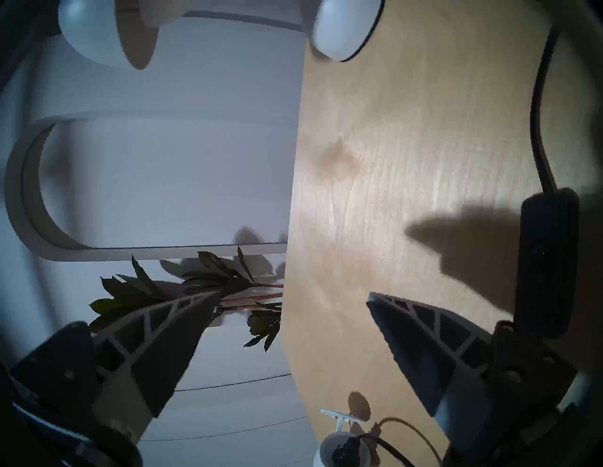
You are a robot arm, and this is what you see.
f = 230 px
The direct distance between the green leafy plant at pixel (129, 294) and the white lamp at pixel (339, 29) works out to 130.2 centimetres.
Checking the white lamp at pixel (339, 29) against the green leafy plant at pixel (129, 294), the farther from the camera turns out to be the green leafy plant.
